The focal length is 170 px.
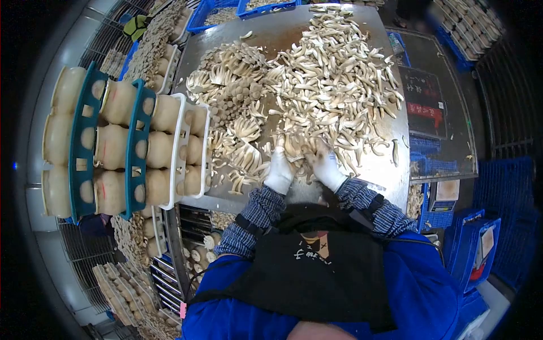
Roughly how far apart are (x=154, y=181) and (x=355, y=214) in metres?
0.61

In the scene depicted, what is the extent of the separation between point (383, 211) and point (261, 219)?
0.973 ft

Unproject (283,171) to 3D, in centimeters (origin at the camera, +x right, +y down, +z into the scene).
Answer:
(0.6, 0.4, 44.6)

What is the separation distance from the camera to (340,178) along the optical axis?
0.43 meters

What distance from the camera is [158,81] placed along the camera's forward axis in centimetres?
81.5

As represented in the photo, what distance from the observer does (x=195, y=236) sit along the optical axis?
1.61 m

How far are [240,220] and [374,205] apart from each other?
1.093 feet

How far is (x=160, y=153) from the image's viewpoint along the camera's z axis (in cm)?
47.2

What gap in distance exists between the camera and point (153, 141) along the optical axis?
43.9 centimetres

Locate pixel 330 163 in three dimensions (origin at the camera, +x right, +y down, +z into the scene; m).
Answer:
(0.126, -0.016, 0.429)

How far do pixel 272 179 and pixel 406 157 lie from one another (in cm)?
54.4

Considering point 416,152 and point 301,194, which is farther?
point 416,152

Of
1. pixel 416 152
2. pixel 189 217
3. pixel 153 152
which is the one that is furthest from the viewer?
pixel 189 217

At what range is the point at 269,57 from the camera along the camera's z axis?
719mm

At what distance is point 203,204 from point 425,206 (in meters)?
1.41

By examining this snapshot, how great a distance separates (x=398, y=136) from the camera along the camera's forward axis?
1.886 feet

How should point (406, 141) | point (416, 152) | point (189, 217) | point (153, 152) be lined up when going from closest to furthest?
point (153, 152)
point (406, 141)
point (416, 152)
point (189, 217)

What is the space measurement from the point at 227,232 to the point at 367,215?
1.138ft

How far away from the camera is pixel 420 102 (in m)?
0.62

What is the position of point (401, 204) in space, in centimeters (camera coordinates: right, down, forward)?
(49.1, 14.1, 56.9)

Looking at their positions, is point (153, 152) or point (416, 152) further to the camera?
point (416, 152)

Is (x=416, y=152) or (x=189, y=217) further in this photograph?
(x=189, y=217)

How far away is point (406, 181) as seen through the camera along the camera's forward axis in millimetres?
564
